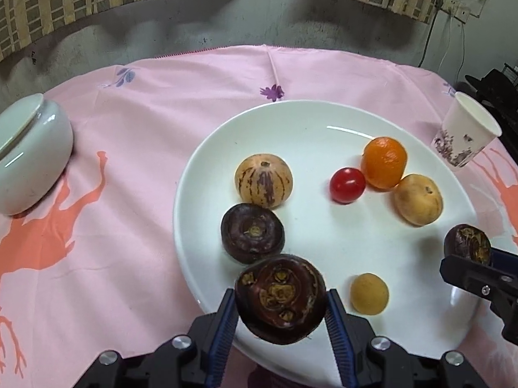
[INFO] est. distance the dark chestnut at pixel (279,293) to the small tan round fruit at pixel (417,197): 6 inches
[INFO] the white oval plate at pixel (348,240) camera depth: 8 inches
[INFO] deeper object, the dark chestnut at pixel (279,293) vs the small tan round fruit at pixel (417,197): the small tan round fruit
